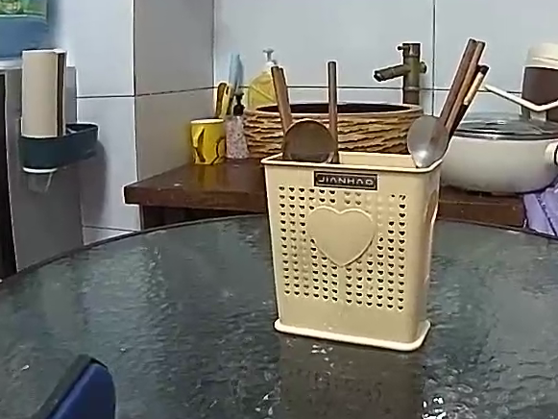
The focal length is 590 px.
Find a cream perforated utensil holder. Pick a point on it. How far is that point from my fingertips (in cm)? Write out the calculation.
Where the fingertips would meet: at (353, 350), depth ≈ 12.9 cm
Cream perforated utensil holder: at (351, 228), depth ≈ 48.4 cm
Ahead = object depth − fingertip depth = 48.4 − 12.9 = 35.5 cm
Right of the fingertips ≈ 0.2 cm
Down from the fingertips ≈ -0.3 cm
Straight-line distance = √(ahead² + right² + down²) = √(35.5² + 0.2² + (-0.3)²) = 35.5 cm
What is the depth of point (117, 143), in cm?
124.6
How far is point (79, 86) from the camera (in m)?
1.241
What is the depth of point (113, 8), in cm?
119.0
